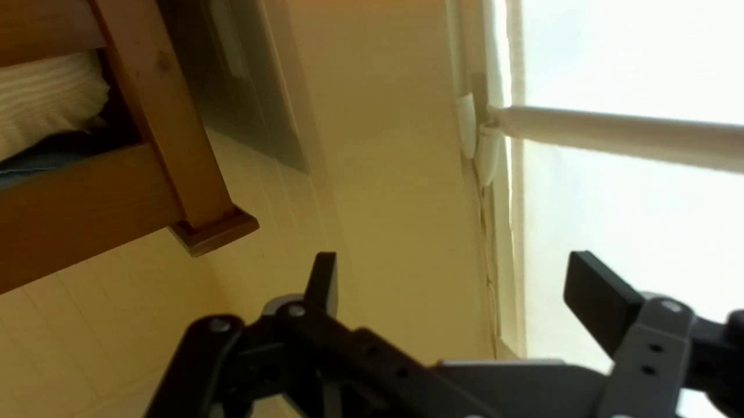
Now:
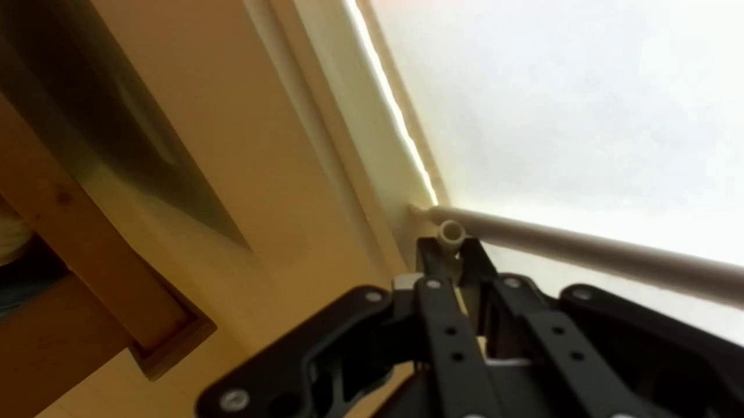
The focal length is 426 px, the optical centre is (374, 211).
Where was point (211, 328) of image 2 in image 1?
[253, 227]
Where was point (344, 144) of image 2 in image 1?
[476, 17]
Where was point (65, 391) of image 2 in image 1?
[116, 244]
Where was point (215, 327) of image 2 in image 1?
[257, 227]
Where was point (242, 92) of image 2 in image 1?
out of view
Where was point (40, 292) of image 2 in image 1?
[116, 149]
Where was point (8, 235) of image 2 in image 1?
[92, 97]
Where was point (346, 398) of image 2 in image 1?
on the gripper
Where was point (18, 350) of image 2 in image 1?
[86, 194]
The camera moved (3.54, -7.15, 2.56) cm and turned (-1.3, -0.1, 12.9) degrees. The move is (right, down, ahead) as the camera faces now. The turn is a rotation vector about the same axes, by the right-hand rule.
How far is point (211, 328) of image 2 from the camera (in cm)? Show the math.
Same point in image 1: (253, 227)
Lens distortion: small
With the camera's turn undone = (253, 227) rotated by (1.3, 0.1, -12.9) degrees = (259, 244)
Parallax in y = 244 - 328 = -84 px
Pixels from centre = 244 - 211 = 33 px
Depth = (focal length * move down - pixels from centre * move ahead) / parallax = (426 * (-7.15) - 33 * 2.56) / (-84) = (-3045.9 - 84.48) / (-84) = -3130.38 / (-84) = 37.3 cm
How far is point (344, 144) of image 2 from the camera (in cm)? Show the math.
Same point in image 1: (476, 17)
Lens distortion: small
With the camera's turn undone = (476, 17) rotated by (1.3, 0.1, -12.9) degrees = (430, -13)
Parallax in y = -13 - 144 = -157 px
Pixels from centre = -13 - 211 = -224 px
Depth = (focal length * move down - pixels from centre * move ahead) / parallax = (426 * (-7.15) - (-224) * 2.56) / (-157) = (-3045.9 - (-573.44)) / (-157) = -2472.46 / (-157) = 15.7 cm
